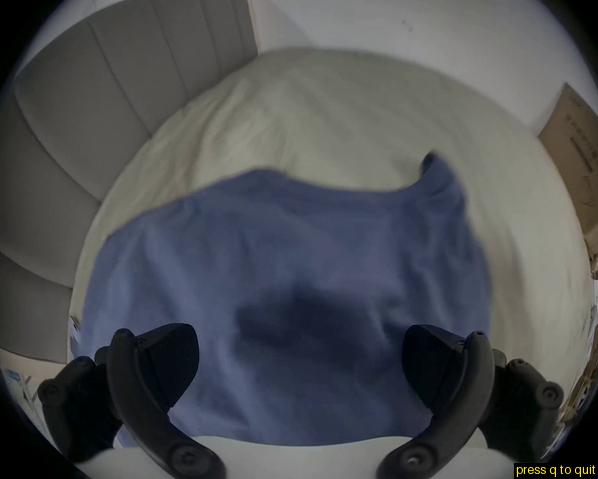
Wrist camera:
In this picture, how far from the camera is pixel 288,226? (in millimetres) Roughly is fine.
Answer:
Close to 147 mm.
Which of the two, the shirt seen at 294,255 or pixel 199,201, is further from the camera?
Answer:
Farther: pixel 199,201
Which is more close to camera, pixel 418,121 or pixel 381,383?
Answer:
That's pixel 381,383.
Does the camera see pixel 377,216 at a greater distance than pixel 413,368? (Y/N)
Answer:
Y.
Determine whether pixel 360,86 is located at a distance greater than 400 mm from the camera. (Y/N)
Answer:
N.
